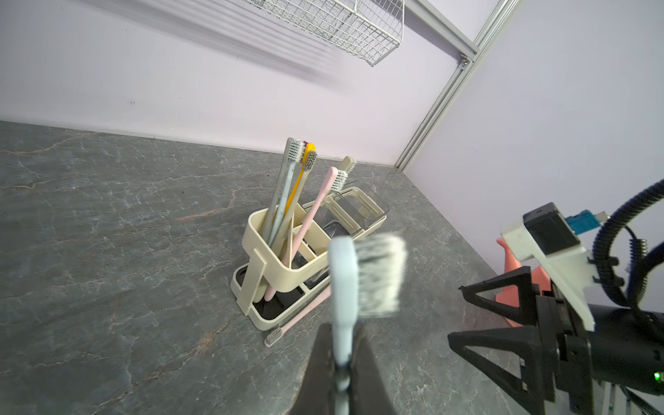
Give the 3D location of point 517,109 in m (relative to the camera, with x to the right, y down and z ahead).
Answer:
(0.501, -0.244, 0.640)

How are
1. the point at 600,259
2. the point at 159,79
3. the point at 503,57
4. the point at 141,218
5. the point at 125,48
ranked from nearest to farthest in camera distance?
1. the point at 600,259
2. the point at 141,218
3. the point at 125,48
4. the point at 159,79
5. the point at 503,57

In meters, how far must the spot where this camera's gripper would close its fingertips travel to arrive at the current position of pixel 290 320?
0.230

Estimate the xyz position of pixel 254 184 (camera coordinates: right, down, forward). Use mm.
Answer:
(-157, -38, 457)

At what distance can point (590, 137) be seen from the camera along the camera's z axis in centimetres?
53.9

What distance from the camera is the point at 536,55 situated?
608mm

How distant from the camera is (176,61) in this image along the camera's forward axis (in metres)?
0.403

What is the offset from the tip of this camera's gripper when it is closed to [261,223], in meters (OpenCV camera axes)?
(-0.082, -0.031, 0.165)

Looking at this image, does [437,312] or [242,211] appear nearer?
[242,211]

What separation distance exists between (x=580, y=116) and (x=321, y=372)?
2.607ft

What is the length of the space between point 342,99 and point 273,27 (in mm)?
227

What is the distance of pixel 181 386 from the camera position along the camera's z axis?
216 millimetres

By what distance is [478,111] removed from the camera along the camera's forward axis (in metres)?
0.711

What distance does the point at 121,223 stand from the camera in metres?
0.295

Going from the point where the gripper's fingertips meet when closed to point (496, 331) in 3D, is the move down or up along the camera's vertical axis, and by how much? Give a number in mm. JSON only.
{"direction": "down", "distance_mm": 43}

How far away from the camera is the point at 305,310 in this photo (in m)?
0.315

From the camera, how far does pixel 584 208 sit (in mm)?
547

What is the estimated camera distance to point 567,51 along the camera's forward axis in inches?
22.27

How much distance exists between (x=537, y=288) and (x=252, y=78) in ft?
1.800

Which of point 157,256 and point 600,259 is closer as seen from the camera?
point 600,259

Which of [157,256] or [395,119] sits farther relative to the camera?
[395,119]

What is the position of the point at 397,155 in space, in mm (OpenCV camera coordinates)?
(235, -174, 877)

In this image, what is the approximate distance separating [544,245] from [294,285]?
219 millimetres

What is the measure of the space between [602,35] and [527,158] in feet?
0.905

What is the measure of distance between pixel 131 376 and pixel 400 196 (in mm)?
646

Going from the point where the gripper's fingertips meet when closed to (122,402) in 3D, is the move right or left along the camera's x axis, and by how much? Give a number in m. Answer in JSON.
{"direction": "left", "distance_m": 0.178}

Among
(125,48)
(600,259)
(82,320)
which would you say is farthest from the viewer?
(125,48)
